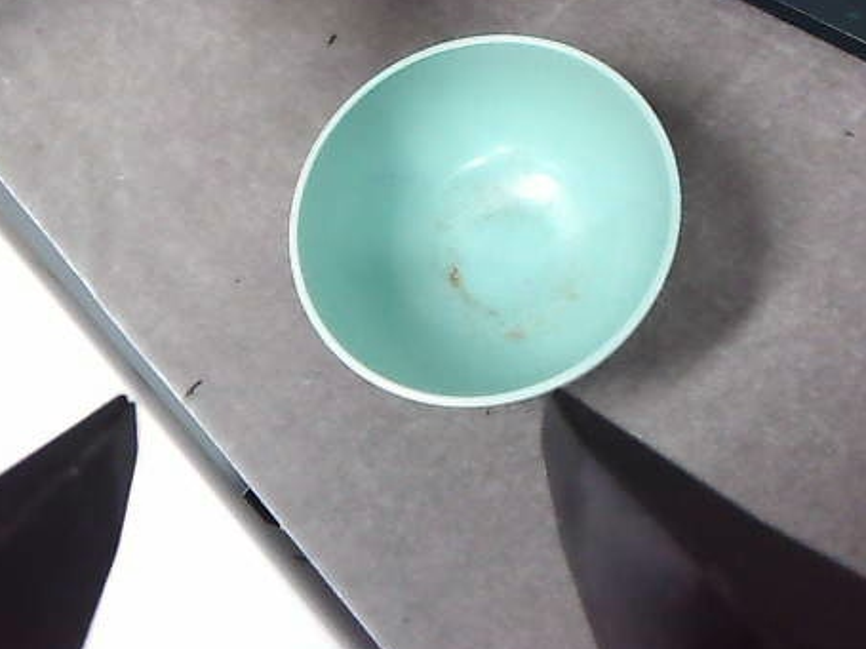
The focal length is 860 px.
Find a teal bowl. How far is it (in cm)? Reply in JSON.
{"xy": [488, 198], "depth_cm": 31.6}
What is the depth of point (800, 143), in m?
0.284
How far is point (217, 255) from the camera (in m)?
0.357
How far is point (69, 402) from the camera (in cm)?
35.8
